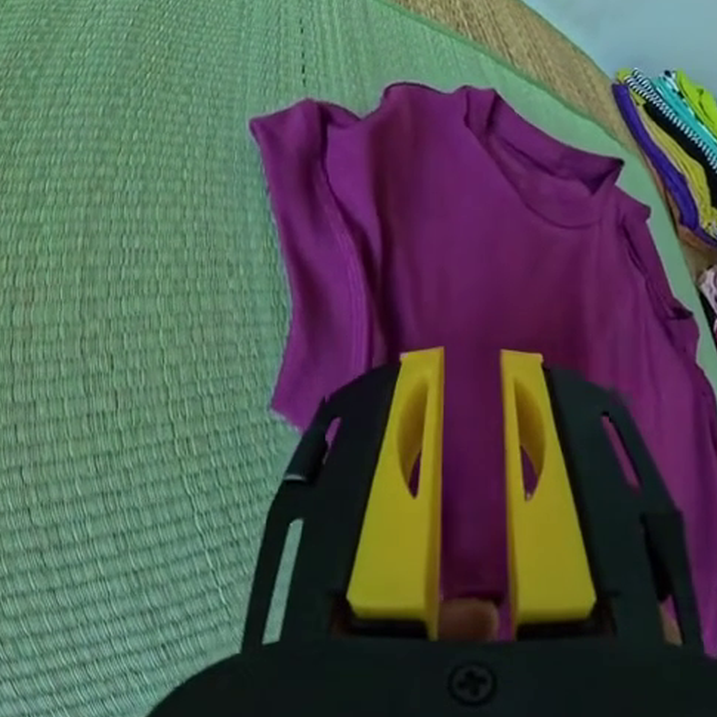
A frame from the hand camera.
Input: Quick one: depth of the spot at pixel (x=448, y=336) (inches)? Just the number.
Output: 9.4
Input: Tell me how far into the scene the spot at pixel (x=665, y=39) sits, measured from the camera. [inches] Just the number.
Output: 21.6
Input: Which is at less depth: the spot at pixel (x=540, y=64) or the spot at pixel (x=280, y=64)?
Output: spot at pixel (x=280, y=64)
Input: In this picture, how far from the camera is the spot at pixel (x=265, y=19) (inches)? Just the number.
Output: 9.5
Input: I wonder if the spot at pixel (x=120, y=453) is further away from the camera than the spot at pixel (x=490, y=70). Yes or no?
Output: no
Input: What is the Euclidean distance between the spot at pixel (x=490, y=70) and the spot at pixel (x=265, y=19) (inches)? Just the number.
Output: 10.2
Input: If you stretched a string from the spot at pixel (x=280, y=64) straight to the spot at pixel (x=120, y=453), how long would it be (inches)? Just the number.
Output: 9.5
